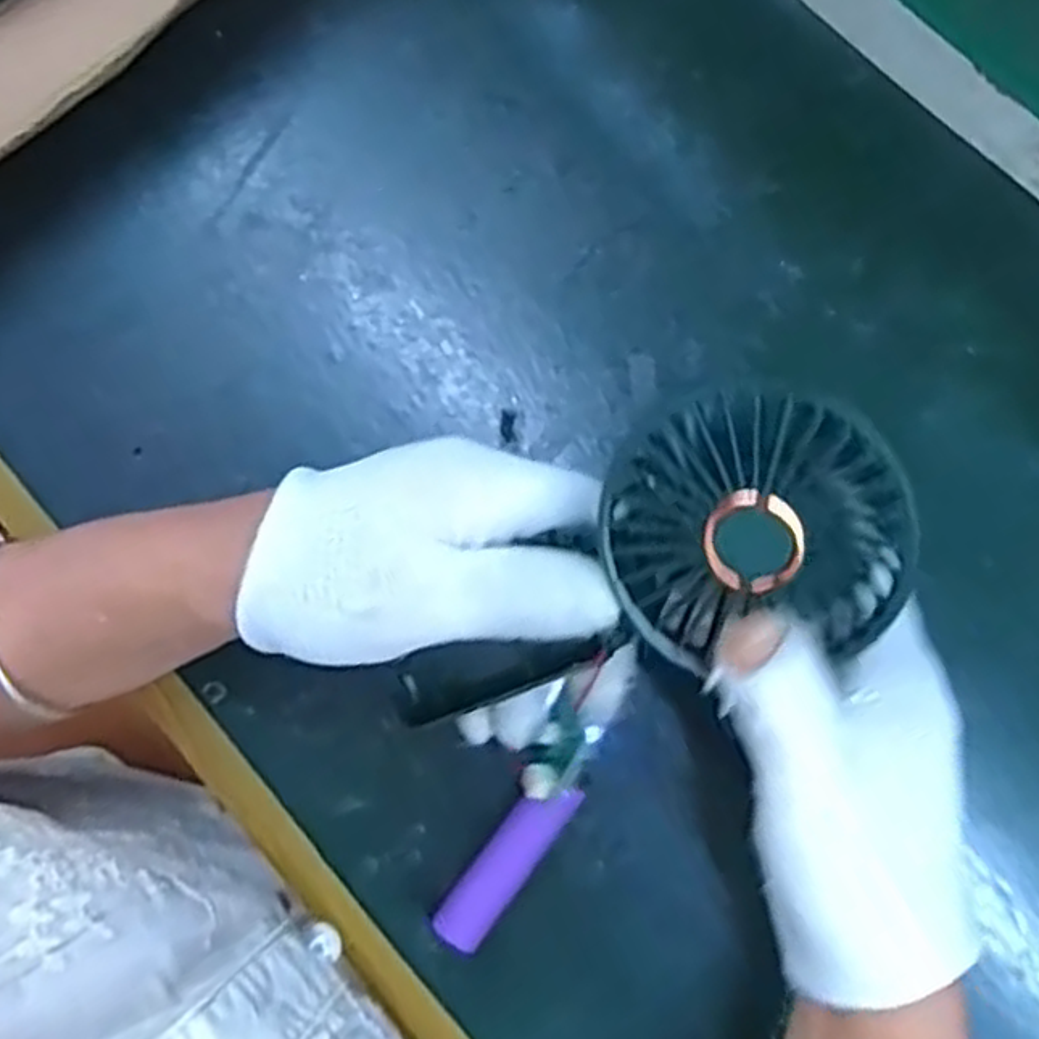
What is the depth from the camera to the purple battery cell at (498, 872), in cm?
36.0
